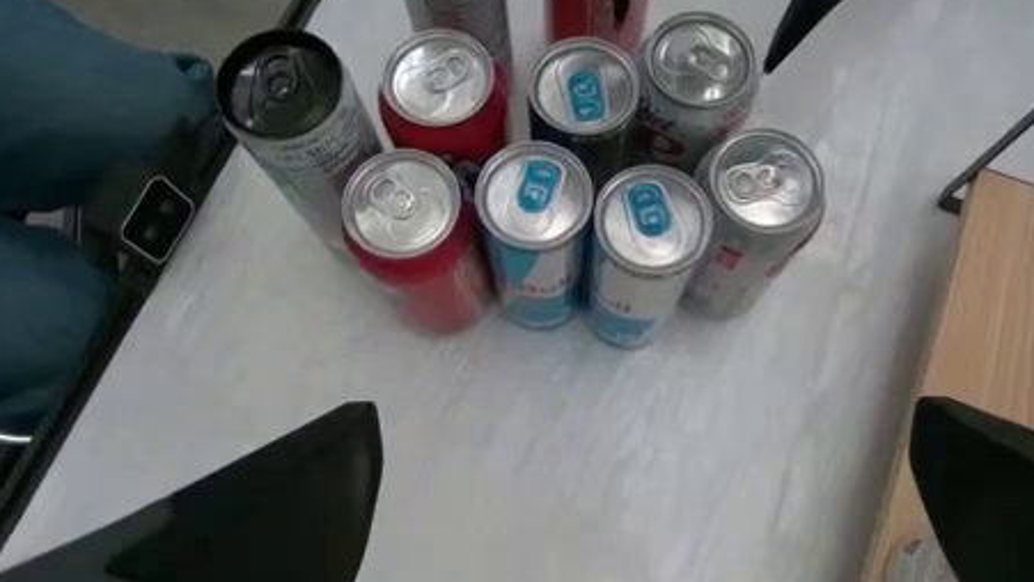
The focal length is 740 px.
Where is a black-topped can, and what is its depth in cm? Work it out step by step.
Pixel: (583, 83)
Opposite edges: (574, 152), (593, 39)
Apparent size = sqrt((593 - 574)**2 + (152 - 39)**2) = 115 px
Physical size ~ 5.7 cm
Depth = focal length * physical size / apparent size = 740 * 5.7 / 115 = 36.7 cm
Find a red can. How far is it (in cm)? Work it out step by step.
Pixel: (409, 216)
Opposite edges: (367, 272), (473, 212)
Apparent size = sqrt((473 - 367)**2 + (272 - 212)**2) = 122 px
Physical size ~ 5.6 cm
Depth = focal length * physical size / apparent size = 740 * 5.6 / 122 = 34.0 cm
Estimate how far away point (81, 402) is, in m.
0.441
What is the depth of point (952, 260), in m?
0.422
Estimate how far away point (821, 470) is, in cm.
42.8
